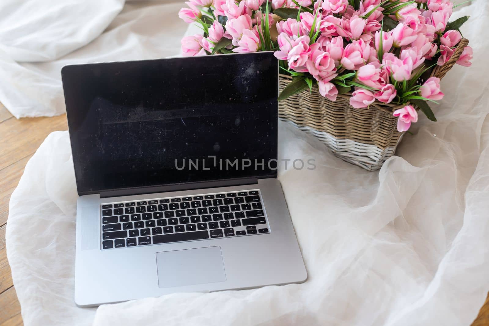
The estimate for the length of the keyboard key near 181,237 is 0.093 m.
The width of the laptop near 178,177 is 0.341 m.
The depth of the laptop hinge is 1.215 m.
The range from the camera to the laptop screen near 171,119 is 1.177 m.
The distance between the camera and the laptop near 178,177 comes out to 1.211 m.
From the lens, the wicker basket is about 1.178 m away.
